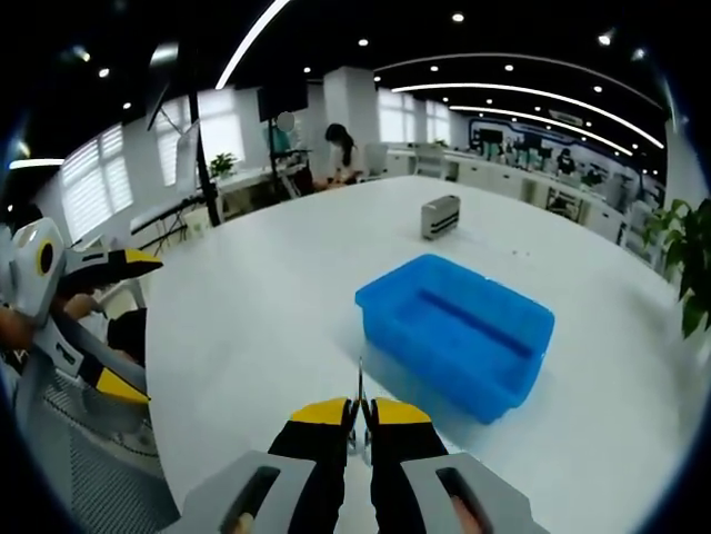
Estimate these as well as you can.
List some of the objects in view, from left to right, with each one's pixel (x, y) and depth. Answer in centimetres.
- green potted plant: [222, 164]; 236.2 cm
- white desk: [243, 178]; 186.3 cm
- black monitor: [291, 96]; 131.4 cm
- white office chair: [374, 154]; 213.3 cm
- white office chair: [430, 161]; 257.6 cm
- gray metal box: [439, 216]; 40.5 cm
- blue plastic bin: [474, 339]; 22.2 cm
- black monitor: [490, 136]; 387.0 cm
- black monitor: [531, 140]; 329.3 cm

